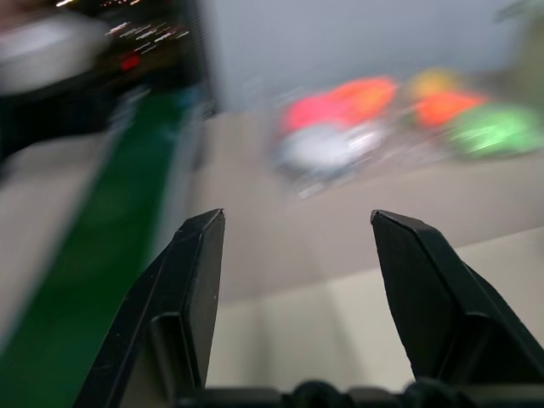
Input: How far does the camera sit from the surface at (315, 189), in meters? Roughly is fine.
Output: 0.38
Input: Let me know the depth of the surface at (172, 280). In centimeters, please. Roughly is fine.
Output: 7
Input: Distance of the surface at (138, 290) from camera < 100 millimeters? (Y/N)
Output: Y.
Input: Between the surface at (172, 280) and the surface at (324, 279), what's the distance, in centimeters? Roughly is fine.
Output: 23
